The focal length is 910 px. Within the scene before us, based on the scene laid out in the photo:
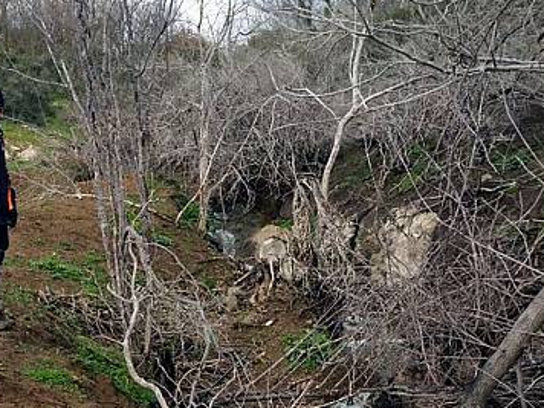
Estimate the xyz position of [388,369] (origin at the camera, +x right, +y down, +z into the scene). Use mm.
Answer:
(954, 1354, 7588)

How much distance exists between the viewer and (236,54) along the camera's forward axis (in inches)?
611

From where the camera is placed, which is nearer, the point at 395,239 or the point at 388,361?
the point at 388,361

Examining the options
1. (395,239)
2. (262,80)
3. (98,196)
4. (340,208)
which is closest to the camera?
(98,196)

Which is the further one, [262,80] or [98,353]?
[262,80]

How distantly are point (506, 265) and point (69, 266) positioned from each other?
4.65 meters

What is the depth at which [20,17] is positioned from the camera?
728 centimetres

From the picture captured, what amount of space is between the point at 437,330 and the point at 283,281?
3.31 m

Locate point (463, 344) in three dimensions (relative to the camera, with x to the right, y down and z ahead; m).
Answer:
(1.43, 1.05, 6.98)

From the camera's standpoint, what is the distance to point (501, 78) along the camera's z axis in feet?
24.5

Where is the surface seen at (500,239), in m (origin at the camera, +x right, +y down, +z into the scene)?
(1.80, 0.28, 7.42)

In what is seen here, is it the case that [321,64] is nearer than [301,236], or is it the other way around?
[301,236]

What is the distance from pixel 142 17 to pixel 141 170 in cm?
110

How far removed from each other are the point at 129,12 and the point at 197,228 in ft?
24.9

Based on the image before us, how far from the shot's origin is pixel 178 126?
48.1 feet

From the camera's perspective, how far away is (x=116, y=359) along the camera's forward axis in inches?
275

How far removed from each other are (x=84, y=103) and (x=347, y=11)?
5.86 meters

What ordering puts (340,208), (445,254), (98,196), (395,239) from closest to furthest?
(98,196) < (445,254) < (395,239) < (340,208)

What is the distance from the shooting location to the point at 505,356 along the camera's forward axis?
6.39 m

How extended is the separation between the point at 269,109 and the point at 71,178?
3655mm

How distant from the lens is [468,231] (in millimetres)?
7328

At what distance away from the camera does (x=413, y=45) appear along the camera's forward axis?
29.1 feet

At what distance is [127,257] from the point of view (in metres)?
6.46
